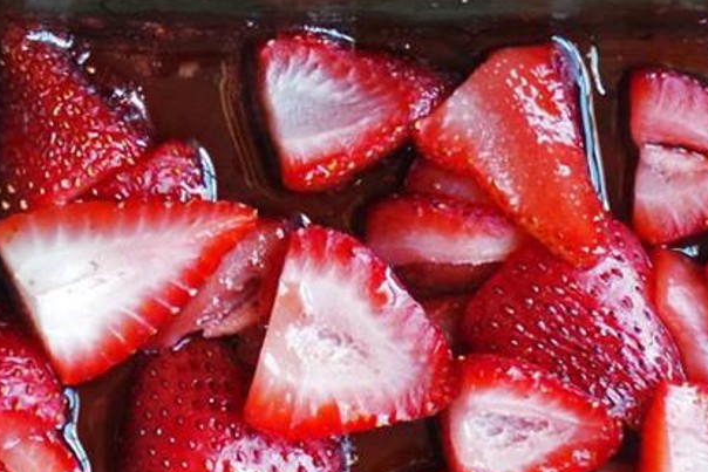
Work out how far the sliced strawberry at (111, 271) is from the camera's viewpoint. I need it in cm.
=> 35.8 cm
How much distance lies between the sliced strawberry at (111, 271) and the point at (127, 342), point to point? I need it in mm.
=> 10 mm
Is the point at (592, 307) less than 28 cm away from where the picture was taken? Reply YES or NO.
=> NO
